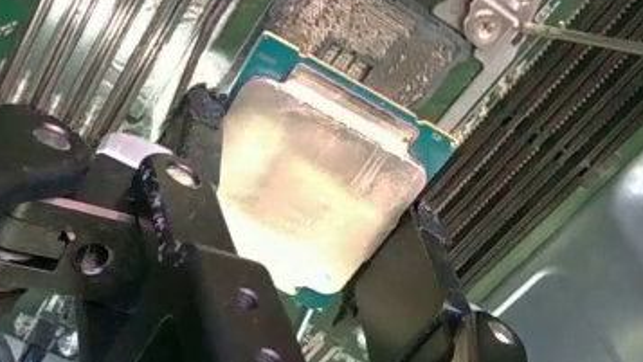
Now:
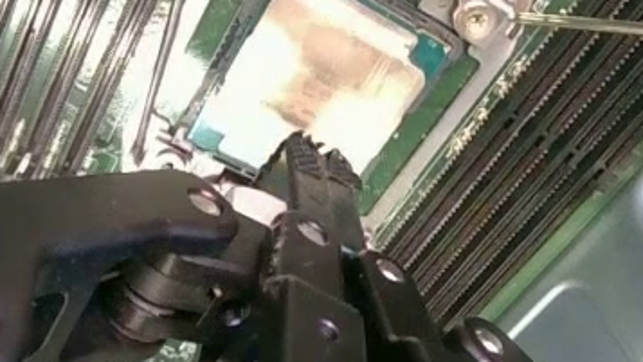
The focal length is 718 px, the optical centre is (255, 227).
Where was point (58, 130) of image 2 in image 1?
[93, 105]
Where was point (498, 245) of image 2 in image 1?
[488, 232]
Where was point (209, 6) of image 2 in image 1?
[242, 0]
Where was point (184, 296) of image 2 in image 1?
moved
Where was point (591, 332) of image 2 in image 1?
[568, 314]
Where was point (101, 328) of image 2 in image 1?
on the gripper
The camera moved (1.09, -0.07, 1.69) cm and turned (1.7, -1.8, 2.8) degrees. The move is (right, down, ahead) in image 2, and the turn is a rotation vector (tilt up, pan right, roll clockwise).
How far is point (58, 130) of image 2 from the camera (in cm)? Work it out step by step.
Match in image 1: (93, 105)
Lens distortion: small
Corrected for the turn = (93, 105) rotated by (-1.7, 1.8, -2.8) degrees = (112, 135)
Shift in x = 112 - 58 = 54 px
Pixels from centre = 112 - 255 = -143 px
Depth = (focal length * move right - pixels from centre * move ahead) / shift = (718 * 1.09 - (-143) * 1.69) / 54 = (782.62 - (-241.67)) / 54 = 1024.29 / 54 = 19.0 cm
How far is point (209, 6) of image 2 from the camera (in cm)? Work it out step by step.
Match in image 1: (242, 0)
Lens distortion: small
Corrected for the turn = (242, 0) rotated by (-1.7, 1.8, -2.8) degrees = (254, 24)
Shift in x = 254 - 209 = 45 px
Pixels from centre = 254 - 255 = -1 px
Depth = (focal length * move right - pixels from centre * move ahead) / shift = (718 * 1.09 - (-1) * 1.69) / 45 = (782.62 - (-1.69)) / 45 = 784.31 / 45 = 17.4 cm
